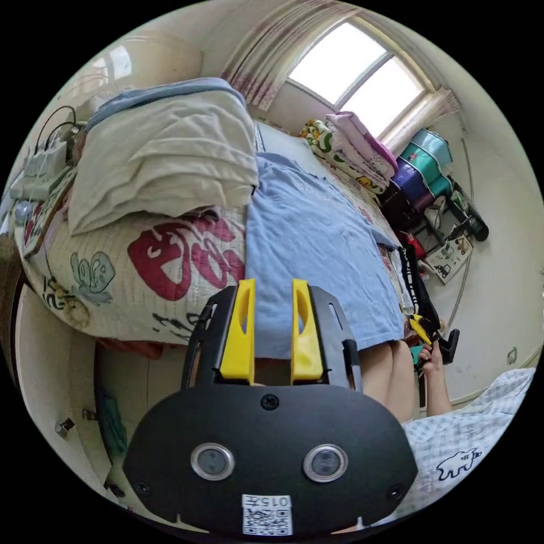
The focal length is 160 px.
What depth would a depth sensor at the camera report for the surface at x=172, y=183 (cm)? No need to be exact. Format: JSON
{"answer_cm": 12}
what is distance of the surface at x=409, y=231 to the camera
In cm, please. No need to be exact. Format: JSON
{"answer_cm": 185}
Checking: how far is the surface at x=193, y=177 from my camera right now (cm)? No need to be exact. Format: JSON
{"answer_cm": 13}
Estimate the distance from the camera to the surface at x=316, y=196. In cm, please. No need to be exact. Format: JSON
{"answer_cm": 52}
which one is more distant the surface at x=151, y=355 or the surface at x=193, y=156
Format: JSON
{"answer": "surface at x=151, y=355"}
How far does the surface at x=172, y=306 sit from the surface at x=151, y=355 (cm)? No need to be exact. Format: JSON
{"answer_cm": 28}
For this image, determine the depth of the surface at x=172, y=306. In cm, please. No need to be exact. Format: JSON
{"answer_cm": 18}
